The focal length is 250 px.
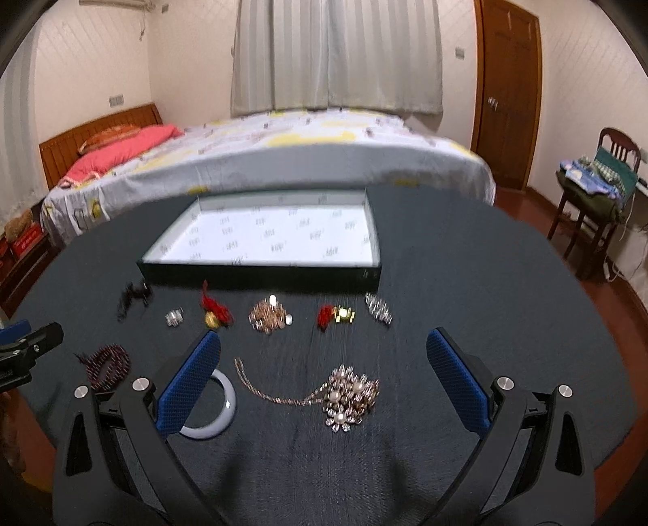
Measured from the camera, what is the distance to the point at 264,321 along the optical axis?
0.796 feet

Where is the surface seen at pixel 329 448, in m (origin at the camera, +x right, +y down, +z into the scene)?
(0.004, 0.138, 0.146)

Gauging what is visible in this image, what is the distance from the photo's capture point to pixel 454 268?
30.2 centimetres

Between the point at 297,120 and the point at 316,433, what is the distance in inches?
53.11

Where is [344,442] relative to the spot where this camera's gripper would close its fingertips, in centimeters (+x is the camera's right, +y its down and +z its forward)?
(1.4, 9.8, 2.0)

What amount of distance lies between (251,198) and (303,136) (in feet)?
1.157

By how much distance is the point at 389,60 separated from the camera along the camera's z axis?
1365 mm

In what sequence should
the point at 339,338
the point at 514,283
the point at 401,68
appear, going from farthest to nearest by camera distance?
the point at 401,68, the point at 514,283, the point at 339,338

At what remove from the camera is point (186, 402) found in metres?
0.070

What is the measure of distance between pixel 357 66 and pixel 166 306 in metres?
1.945

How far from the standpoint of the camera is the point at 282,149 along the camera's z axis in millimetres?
592

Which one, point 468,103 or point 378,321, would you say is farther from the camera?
point 468,103

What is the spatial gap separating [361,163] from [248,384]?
55.6 centimetres

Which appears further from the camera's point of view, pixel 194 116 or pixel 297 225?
pixel 194 116

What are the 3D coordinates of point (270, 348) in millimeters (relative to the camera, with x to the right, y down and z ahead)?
(-50, 82, 220)

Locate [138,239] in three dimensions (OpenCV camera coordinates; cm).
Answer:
(-38.5, -4.4, 41.1)

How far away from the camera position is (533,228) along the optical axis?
38.7 centimetres

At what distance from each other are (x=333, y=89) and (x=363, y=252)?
1805 millimetres

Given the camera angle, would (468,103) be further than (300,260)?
Yes

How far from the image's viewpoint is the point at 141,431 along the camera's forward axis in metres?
0.041

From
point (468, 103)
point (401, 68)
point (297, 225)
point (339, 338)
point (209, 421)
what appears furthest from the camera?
point (468, 103)

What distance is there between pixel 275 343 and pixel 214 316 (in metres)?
0.076

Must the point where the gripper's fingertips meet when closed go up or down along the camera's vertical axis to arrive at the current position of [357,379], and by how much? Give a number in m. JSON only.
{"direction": "down", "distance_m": 0.058}

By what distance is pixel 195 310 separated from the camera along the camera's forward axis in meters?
0.259

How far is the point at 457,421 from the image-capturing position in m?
0.150

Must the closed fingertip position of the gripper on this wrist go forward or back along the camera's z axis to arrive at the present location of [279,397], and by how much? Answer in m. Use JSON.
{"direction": "forward", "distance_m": 0.051}

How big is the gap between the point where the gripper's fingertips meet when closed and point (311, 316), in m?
0.124
